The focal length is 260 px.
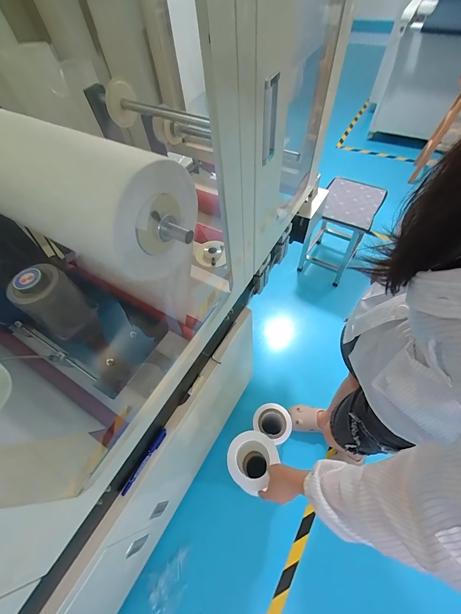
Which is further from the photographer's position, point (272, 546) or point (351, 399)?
point (272, 546)

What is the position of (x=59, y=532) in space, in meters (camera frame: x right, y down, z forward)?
(-0.244, 0.323, 0.376)

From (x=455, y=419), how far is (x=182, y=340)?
1.517ft

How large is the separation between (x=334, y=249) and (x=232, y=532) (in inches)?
58.54

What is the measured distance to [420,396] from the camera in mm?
403

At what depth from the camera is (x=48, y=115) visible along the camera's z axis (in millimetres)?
639

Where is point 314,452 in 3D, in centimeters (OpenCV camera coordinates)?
(34.8, 60.2, 108.2)

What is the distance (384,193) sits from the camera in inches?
48.99

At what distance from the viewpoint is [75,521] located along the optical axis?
1.272 ft

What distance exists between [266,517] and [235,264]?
1.04 meters

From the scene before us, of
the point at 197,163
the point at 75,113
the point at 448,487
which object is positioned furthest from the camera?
the point at 197,163

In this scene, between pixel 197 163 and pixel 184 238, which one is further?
pixel 197 163

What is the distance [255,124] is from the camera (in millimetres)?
350

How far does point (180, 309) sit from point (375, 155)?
2.38m

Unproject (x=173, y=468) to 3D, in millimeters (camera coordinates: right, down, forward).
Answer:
(-150, 425, 692)

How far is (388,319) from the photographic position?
42.5cm

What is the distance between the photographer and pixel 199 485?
1075mm

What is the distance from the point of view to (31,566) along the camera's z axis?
349 mm

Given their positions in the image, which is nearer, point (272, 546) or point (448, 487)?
point (448, 487)

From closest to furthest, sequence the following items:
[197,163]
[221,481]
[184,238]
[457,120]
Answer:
[184,238]
[197,163]
[221,481]
[457,120]

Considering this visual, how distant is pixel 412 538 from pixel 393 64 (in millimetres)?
2814

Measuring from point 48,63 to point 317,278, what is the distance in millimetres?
1433

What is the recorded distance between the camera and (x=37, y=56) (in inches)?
18.42
